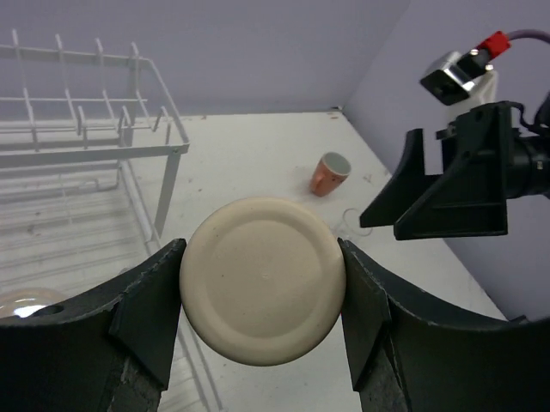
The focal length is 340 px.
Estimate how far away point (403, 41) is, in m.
0.875
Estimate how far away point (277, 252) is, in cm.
12.0
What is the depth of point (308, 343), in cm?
11.3
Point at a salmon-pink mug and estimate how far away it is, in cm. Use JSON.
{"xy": [329, 173], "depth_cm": 67.0}
